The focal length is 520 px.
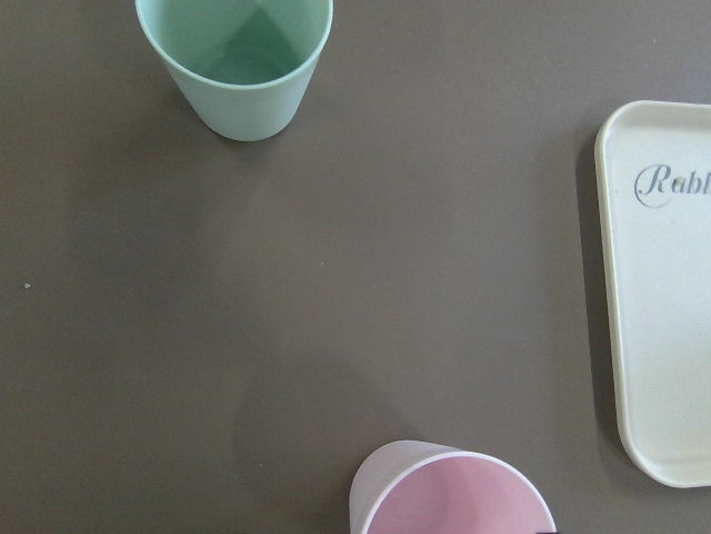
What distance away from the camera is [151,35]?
20.1 cm

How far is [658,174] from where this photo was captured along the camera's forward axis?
12.32 inches

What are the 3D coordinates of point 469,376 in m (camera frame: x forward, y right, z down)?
(0.277, 0.061, 0.057)

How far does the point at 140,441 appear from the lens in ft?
0.811

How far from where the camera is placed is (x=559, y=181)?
0.303m

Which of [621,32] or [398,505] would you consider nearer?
[398,505]

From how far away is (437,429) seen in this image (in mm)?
270

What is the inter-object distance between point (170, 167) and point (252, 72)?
0.225ft

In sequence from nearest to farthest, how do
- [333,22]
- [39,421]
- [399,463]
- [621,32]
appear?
1. [399,463]
2. [39,421]
3. [333,22]
4. [621,32]

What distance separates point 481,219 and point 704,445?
18.1cm

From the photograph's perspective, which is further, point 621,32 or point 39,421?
point 621,32

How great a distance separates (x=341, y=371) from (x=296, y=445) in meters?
0.043

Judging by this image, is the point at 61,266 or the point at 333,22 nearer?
the point at 61,266

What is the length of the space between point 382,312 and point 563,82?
0.180m

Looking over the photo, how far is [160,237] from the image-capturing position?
26.3 cm

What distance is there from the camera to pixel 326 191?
0.280 m

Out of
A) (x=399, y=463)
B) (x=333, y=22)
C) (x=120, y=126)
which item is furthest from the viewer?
(x=333, y=22)

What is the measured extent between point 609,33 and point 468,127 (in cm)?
11.8

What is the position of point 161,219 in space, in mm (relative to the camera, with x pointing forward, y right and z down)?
(264, -99, -26)

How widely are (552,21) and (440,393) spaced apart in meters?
0.236

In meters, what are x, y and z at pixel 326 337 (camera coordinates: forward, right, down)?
(0.268, -0.016, 0.035)

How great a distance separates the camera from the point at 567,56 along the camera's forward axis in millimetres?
317

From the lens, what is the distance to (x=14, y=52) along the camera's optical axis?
0.869 feet
